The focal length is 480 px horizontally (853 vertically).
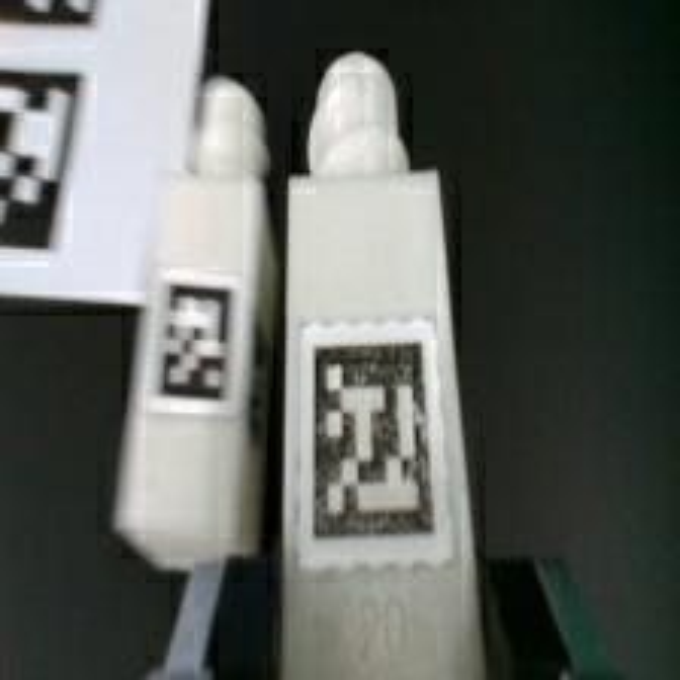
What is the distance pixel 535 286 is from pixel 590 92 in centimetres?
6.7

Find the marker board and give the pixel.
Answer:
[77, 122]

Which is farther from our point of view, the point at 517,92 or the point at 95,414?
the point at 517,92

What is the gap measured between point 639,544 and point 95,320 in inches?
8.27

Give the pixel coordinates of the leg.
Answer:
(365, 365)

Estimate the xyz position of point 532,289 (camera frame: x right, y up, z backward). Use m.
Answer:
(0.076, 0.010, -0.194)

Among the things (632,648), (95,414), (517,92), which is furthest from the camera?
(517,92)

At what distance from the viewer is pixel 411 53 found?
226 millimetres

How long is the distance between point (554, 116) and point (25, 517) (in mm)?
233

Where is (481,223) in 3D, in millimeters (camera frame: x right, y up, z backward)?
(57, 26, -202)

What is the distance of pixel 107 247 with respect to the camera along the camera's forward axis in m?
0.202

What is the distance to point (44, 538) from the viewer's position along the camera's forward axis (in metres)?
0.173

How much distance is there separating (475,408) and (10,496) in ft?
0.567

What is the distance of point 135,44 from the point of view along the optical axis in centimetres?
23.0

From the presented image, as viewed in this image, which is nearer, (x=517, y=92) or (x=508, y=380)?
(x=508, y=380)

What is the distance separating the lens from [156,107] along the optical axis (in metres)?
0.221

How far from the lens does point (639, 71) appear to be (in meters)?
0.223

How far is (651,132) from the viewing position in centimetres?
21.4

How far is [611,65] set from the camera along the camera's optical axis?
0.224m
